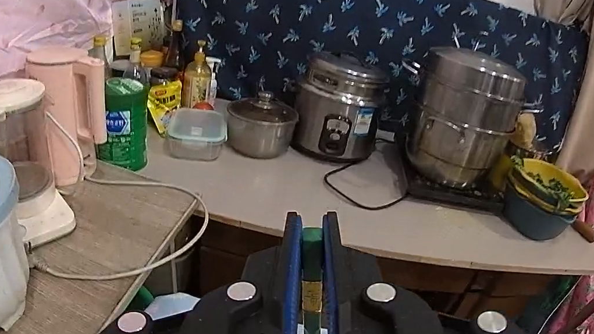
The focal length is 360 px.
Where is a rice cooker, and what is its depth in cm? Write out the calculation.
Pixel: (341, 93)
Edge pixels: (296, 99), (378, 115)
Size in the image = sqrt((378 - 296)**2 + (115 - 99)**2) = 84 px
Actual size ~ 22.0 cm
Distance = focal length * actual size / size in the image = 360 * 22.0 / 84 = 94.3 cm
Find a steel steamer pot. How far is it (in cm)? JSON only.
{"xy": [470, 96], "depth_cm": 76.6}
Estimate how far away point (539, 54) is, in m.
1.027
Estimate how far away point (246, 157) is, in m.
0.901
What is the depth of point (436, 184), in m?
0.861
